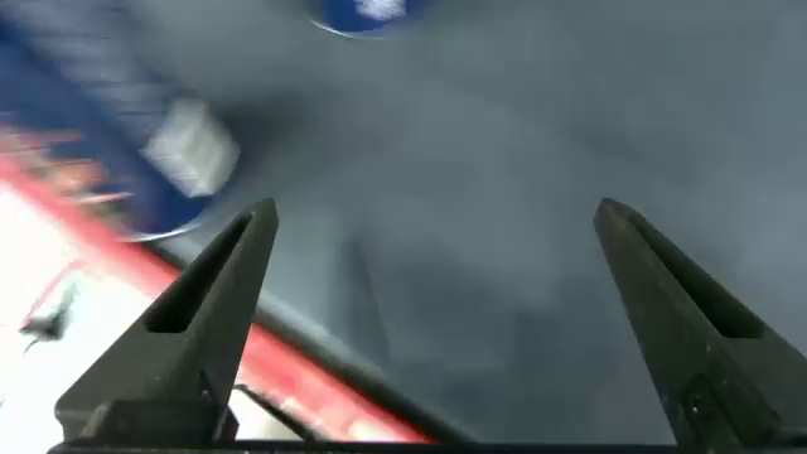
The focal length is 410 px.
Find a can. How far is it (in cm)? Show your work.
Position in the image: (354, 18)
Opposite edges: (313, 18), (410, 18)
Size in pixels = 410 - 313 = 97 px
Real size ≈ 5.1 cm
Distance from the camera = focal length * real size / size in pixels = 410 * 5.1 / 97 = 21.6 cm
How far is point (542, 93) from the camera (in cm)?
19.8
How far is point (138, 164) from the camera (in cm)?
14.2
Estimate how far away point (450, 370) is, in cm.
14.5
